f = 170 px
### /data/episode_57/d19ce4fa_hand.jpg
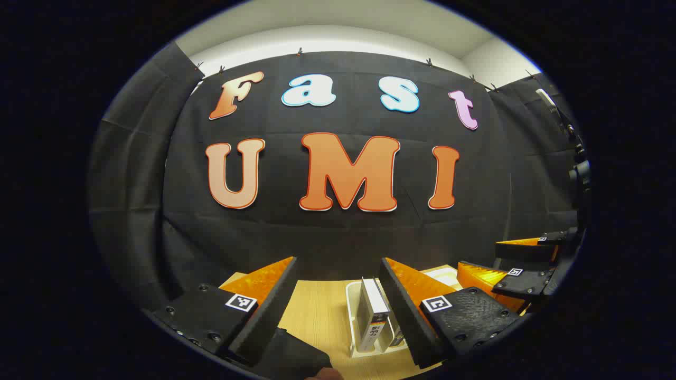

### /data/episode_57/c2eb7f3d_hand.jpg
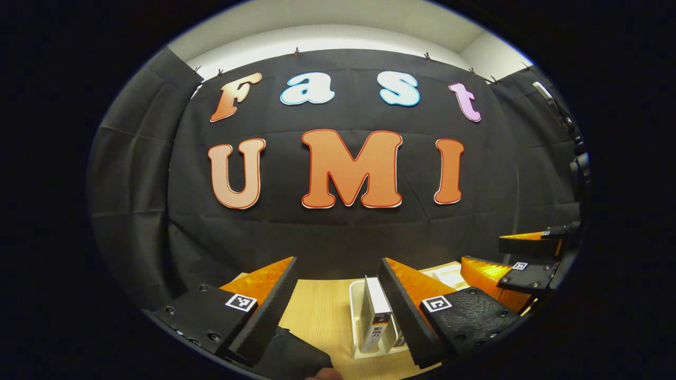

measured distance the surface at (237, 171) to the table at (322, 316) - 67.3 centimetres.
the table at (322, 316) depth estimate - 41.4 centimetres.
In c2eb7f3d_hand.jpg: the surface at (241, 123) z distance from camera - 55.6 centimetres.
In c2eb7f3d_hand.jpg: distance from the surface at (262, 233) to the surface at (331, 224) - 28.6 centimetres.
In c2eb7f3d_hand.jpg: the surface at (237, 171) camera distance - 58.0 centimetres.
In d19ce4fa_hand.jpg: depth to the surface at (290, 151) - 56.4 centimetres.
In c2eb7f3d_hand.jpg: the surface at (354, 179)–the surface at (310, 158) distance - 17.0 centimetres.
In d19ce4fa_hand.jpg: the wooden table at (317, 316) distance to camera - 41.6 centimetres.
